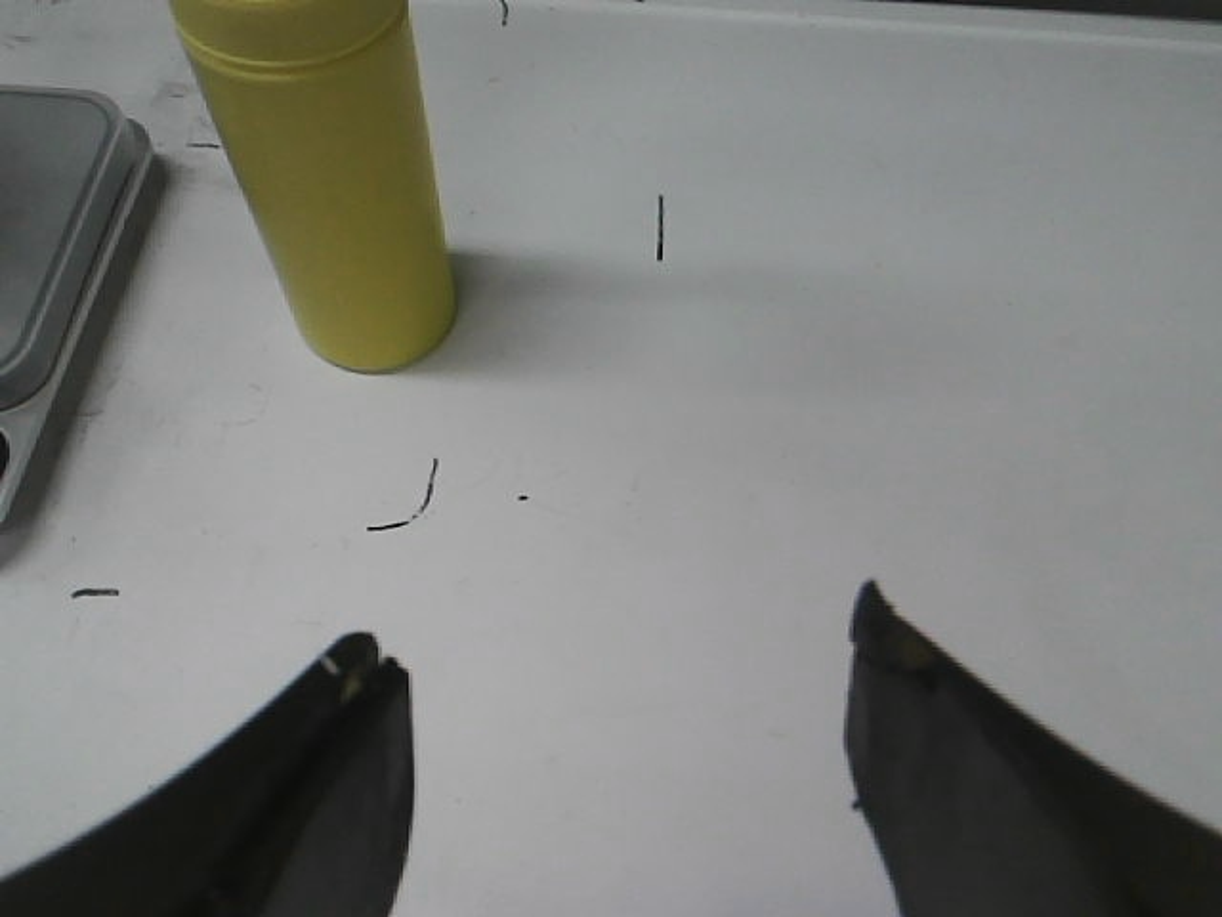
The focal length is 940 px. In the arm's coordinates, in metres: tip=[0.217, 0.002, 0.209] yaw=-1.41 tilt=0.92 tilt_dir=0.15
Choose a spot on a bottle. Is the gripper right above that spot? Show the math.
Bottle: pixel (308, 81)
Spot straight below the gripper: (618, 892)
Error right in the image ≈ -0.080 m
Error up in the image ≈ 0.178 m
Image right, in the arm's axes = (cos(yaw), sin(yaw)) = (cos(-1.41), sin(-1.41)) = (0.160, -0.987)
Image up, in the arm's axes = (-sin(yaw), cos(yaw)) = (0.987, 0.160)
Move = error right · image right + error up · image up = -0.080 · (0.160, -0.987) + 0.178 · (0.987, 0.160) = (0.163, 0.107) m
Goal = tip + move = (0.217, 0.002) + (0.163, 0.107) = (0.380, 0.109) m
Length of the move = √(0.163² + 0.107²) = 0.195 m
Lined up (within 0.02 m)? 0.195 ≥ 0.02, so no
